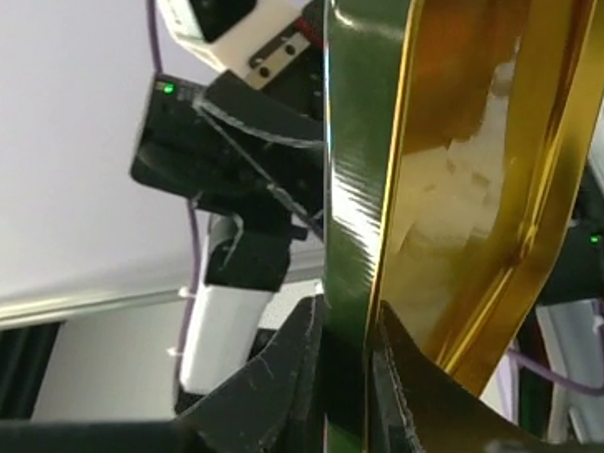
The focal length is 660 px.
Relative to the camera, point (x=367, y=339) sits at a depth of 11.4 cm.
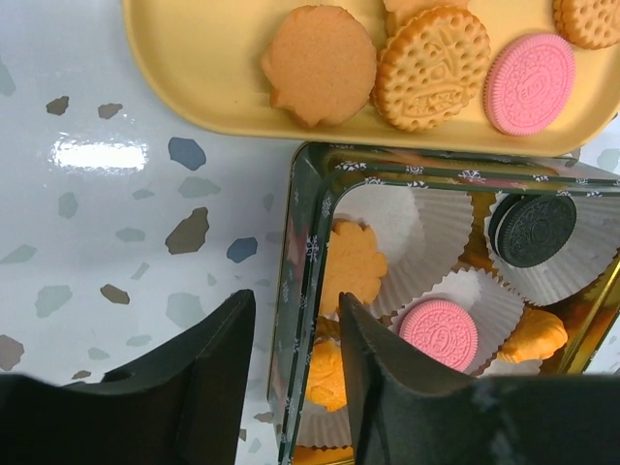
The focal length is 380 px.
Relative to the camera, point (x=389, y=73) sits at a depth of 13.7 cm.
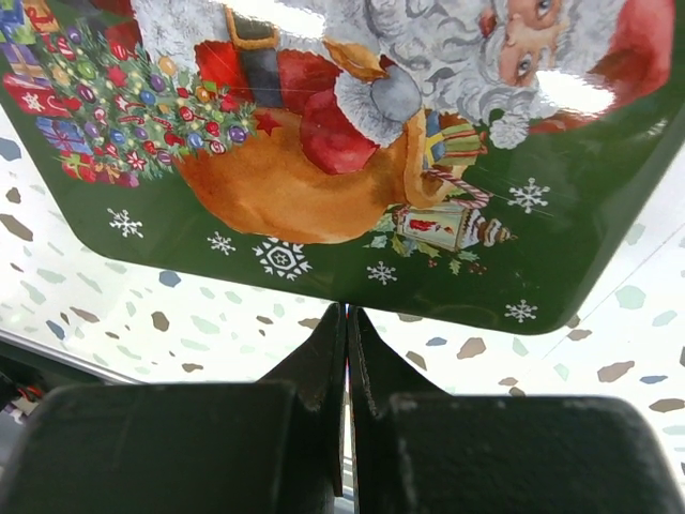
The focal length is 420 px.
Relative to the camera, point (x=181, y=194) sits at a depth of 11.9 cm.
